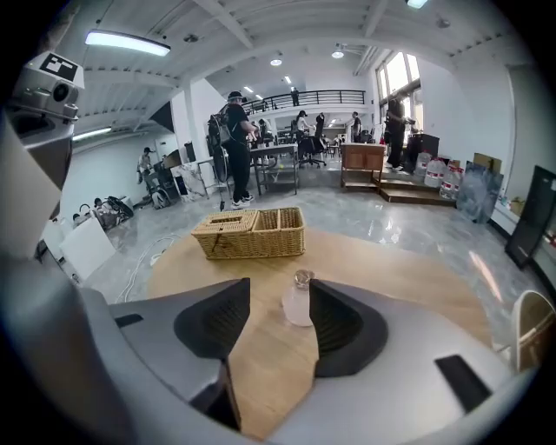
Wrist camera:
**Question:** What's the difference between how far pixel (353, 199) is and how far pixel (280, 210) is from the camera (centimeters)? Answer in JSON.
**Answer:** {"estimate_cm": 137}

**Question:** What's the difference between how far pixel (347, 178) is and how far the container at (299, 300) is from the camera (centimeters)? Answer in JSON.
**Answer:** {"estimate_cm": 196}

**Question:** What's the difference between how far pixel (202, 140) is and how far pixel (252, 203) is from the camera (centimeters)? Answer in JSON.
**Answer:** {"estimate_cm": 44}

